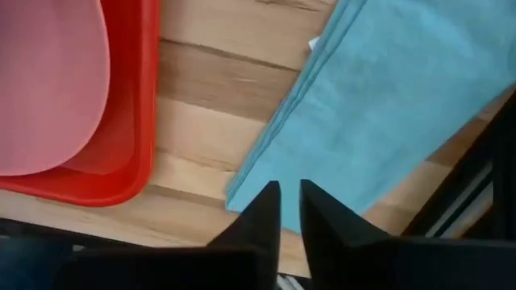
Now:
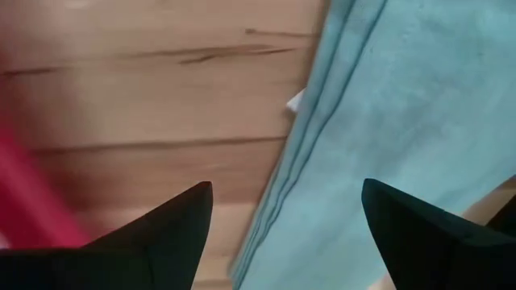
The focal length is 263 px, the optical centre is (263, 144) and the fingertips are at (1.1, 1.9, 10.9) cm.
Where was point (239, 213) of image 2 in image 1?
[253, 127]
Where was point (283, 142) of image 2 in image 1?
[297, 75]
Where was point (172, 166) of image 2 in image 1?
[222, 72]
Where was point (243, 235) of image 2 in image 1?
[248, 151]
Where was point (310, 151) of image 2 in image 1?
[314, 78]
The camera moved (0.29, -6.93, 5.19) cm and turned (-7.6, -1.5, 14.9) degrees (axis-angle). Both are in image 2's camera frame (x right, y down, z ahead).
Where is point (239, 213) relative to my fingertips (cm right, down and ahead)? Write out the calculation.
In image 1: (253, 127)
Lens distortion: small
With the camera's turn undone = (253, 127) rotated by (7.6, 1.5, -14.9) degrees = (251, 94)
Parallax in y = 94 - 213 = -119 px
Pixels from centre = 94 - 144 = -50 px
Depth = (focal length * move down - pixels from centre * move ahead) / parallax = (263 * (-6.93) - (-50) * 5.19) / (-119) = (-1822.59 - (-259.5)) / (-119) = -1563.09 / (-119) = 13.1 cm
Right of the camera = (x - centre x) * depth / focal length = (239 - 263) * 13.1 / 263 = -1.2 cm
Down from the camera = (y - centre y) * depth / focal length = (213 - 144) * 13.1 / 263 = 3.4 cm
Offset = (right, down, depth) - fingertips = (-1.2, 3.4, 13.1) - (1.1, 1.9, 10.9) = (-2.3, 1.5, 2.2) cm
Is that point where the fingertips would close? no
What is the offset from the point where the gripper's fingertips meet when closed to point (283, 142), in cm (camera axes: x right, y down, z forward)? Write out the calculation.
In image 1: (297, 75)
Lens distortion: small
With the camera's turn undone = (297, 75) rotated by (7.6, 1.5, -14.9) degrees = (281, 28)
Parallax in y = 28 - 142 = -114 px
Pixels from centre = 28 - 144 = -116 px
Depth = (focal length * move down - pixels from centre * move ahead) / parallax = (263 * (-6.93) - (-116) * 5.19) / (-114) = (-1822.59 - (-602.04)) / (-114) = -1220.55 / (-114) = 10.7 cm
Right of the camera = (x - centre x) * depth / focal length = (283 - 263) * 10.7 / 263 = 0.8 cm
Down from the camera = (y - centre y) * depth / focal length = (142 - 144) * 10.7 / 263 = -0.1 cm
Offset = (right, down, depth) - fingertips = (0.8, -0.1, 10.7) - (1.1, 1.9, 10.9) = (-0.3, -2.0, -0.2) cm
Is that point where the fingertips would close? no
